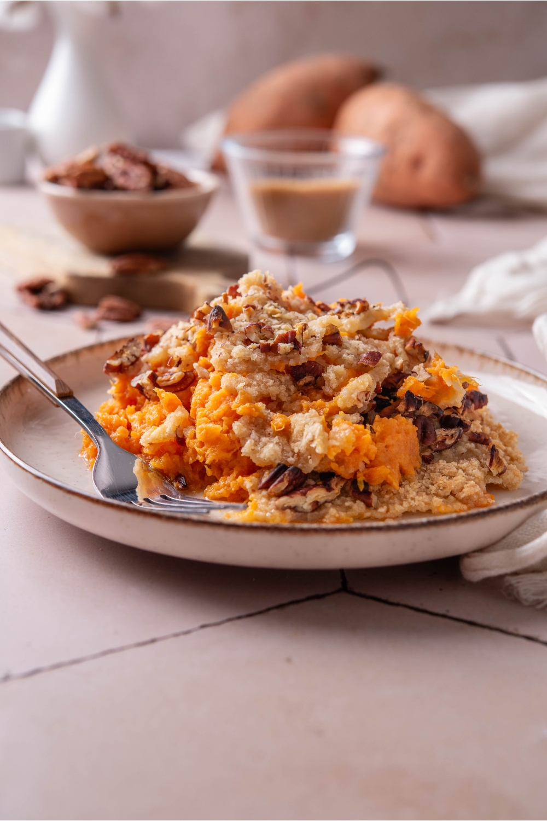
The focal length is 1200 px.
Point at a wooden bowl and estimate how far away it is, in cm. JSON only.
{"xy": [131, 215], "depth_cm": 61.9}
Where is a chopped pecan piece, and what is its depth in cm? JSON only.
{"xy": [312, 494], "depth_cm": 39.6}
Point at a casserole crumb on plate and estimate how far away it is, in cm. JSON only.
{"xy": [305, 412], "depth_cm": 41.3}
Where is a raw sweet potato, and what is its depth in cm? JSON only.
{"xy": [297, 95], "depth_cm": 82.7}
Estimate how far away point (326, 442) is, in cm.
40.0
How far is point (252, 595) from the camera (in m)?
0.398
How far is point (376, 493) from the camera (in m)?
0.404
